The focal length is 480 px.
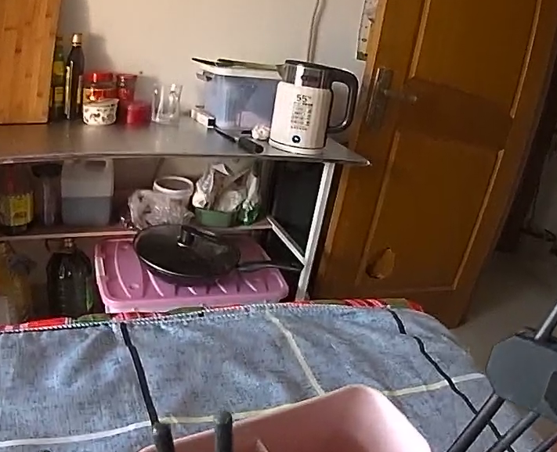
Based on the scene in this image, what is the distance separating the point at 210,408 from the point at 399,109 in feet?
4.016

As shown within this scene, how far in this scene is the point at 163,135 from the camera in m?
1.246

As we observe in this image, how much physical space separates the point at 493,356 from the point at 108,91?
55.06 inches

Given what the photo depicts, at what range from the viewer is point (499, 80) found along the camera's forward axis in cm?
151.8

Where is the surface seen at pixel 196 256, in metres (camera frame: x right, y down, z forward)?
(-0.226, 0.084, 1.322)

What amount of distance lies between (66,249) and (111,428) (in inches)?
48.79

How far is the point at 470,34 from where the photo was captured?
1.391 m

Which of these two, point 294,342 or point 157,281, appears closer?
point 294,342

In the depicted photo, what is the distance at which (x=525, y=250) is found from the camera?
322.7 cm

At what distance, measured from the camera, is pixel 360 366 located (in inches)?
19.62

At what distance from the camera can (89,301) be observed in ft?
4.832

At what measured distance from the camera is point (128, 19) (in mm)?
1343

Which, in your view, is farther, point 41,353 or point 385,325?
point 385,325

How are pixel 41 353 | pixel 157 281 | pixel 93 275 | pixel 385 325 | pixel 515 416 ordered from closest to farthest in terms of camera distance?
pixel 41 353
pixel 515 416
pixel 385 325
pixel 157 281
pixel 93 275

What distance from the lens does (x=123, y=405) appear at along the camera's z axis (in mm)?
380

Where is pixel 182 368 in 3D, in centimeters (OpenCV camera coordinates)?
(-9.1, 13.5, 43.9)

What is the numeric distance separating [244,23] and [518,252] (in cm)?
262.7

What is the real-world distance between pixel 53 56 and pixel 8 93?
167mm

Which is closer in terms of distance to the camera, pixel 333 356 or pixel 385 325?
pixel 333 356

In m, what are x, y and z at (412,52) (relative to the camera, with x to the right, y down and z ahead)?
(0.400, -0.542, 1.353)

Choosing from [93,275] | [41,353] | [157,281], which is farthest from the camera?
[93,275]

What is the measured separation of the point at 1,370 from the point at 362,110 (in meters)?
1.225

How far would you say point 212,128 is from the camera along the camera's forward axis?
1389mm
